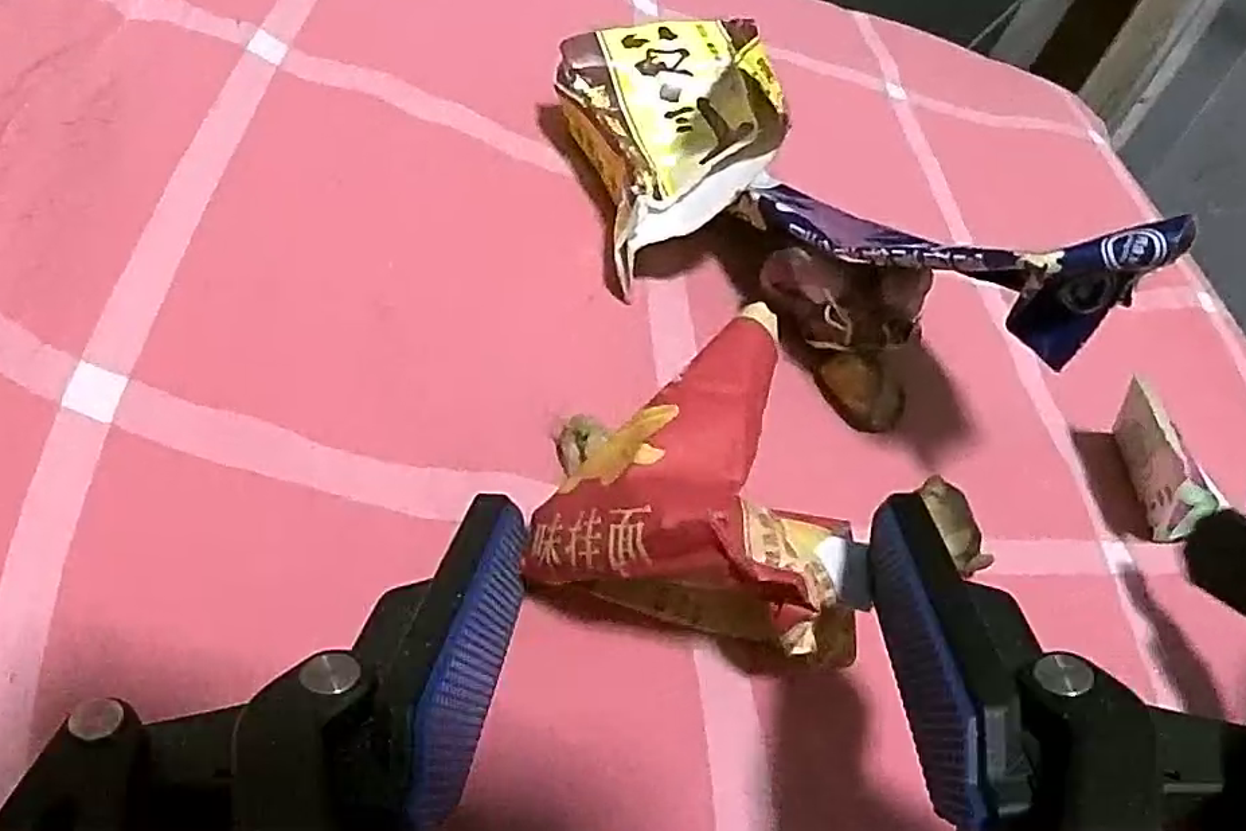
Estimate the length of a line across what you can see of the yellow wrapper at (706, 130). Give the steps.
Physical span ≈ 4.8 cm
Endpoints: (593, 167), (782, 107)
Apparent span = √((782 − 593)² + (167 − 107)²) = 198 px
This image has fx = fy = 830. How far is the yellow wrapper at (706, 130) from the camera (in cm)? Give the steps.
Distance = focal length × physical span ÷ apparent span = 830 × 4.8 ÷ 198 = 20.1 cm
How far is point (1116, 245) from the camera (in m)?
0.13
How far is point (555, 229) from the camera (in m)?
0.18
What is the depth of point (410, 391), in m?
0.14
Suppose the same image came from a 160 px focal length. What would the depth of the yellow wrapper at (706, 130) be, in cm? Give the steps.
Distance = focal length × physical span ÷ apparent span = 160 × 4.8 ÷ 198 = 3.9 cm
